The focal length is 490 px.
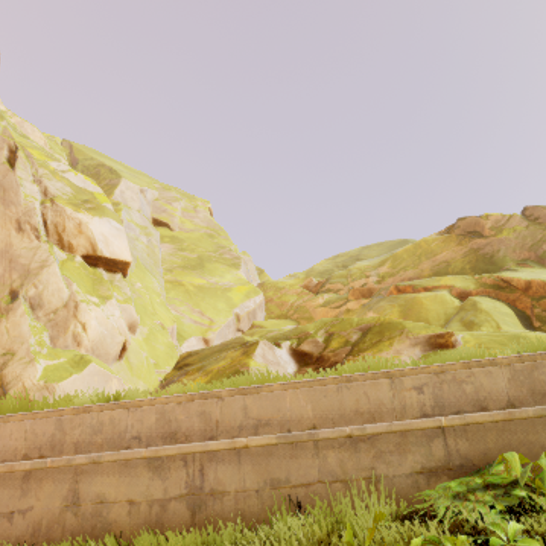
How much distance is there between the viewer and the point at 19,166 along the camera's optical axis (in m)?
11.9

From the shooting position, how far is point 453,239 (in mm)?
17326

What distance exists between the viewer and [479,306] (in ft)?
38.7

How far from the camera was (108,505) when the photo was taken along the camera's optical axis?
17.4 ft

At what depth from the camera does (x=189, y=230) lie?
1949 cm

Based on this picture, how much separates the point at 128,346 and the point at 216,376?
7.37 feet

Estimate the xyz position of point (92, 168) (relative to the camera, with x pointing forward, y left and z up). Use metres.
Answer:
(18.75, 6.58, 3.91)

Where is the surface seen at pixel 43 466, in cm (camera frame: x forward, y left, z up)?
(555, 242, -206)

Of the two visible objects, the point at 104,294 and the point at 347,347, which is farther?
the point at 104,294

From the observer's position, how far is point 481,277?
13.3m

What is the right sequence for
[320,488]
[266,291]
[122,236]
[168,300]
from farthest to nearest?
[266,291] > [168,300] > [122,236] > [320,488]

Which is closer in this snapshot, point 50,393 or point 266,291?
point 50,393

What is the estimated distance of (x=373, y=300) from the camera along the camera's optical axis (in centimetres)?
1511

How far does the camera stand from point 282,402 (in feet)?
17.2

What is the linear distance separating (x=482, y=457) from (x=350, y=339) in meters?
5.00

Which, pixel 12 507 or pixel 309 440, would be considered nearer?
pixel 309 440

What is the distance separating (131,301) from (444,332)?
7048 millimetres

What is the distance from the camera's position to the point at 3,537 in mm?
5474

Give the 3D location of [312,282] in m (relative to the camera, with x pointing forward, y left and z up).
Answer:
(18.95, -1.64, -0.34)

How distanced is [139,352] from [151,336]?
0.85m

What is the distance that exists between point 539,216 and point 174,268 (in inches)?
505

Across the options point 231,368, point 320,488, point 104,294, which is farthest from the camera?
point 104,294

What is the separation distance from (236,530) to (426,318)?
9.07 metres
